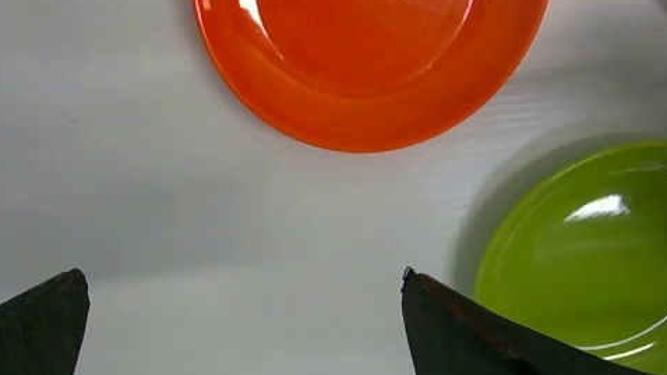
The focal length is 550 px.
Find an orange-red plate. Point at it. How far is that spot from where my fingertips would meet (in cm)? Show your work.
Where the fingertips would meet: at (242, 284), depth ≈ 14.9 cm
Orange-red plate: at (369, 10), depth ≈ 24.3 cm
Forward = object depth - fingertip depth = 24.3 - 14.9 = 9.4 cm
Right of the fingertips ≈ 5.2 cm
Down from the fingertips ≈ -11.1 cm
Distance = sqrt(forward^2 + right^2 + down^2) = sqrt(9.4^2 + 5.2^2 + (-11.1)^2) = 15.4 cm
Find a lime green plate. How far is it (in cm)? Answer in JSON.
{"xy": [595, 264], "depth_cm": 28.8}
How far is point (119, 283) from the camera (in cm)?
30.1
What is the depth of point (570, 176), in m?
0.27
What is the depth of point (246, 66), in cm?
24.7
